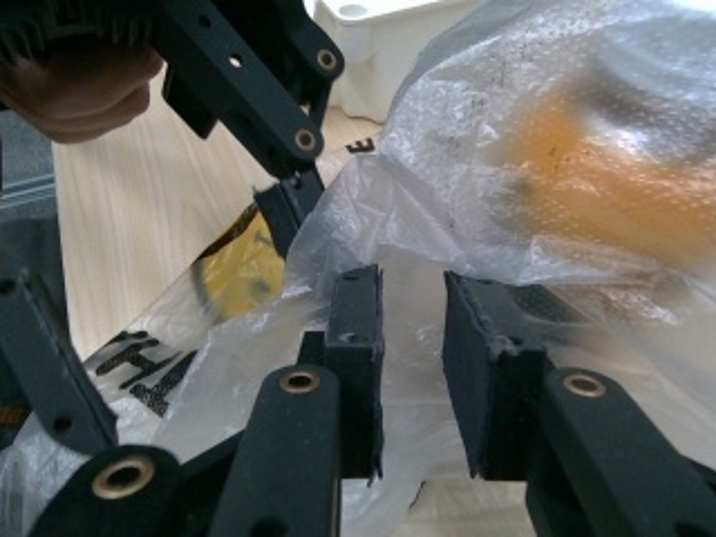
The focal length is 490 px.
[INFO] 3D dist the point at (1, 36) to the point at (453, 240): 107 mm
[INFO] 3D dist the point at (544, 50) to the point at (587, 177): 26 mm
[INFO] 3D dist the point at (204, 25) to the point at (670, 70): 100 mm
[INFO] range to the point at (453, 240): 99 mm
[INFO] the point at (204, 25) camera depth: 116 mm
